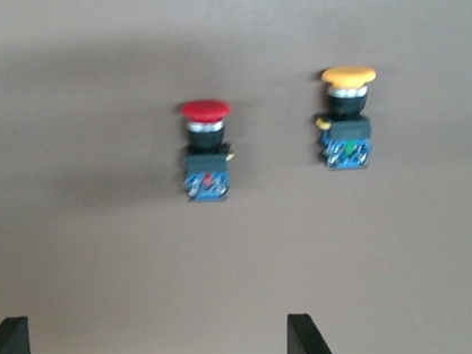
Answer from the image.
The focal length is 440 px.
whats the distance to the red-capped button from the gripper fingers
Roughly 20.1 cm.
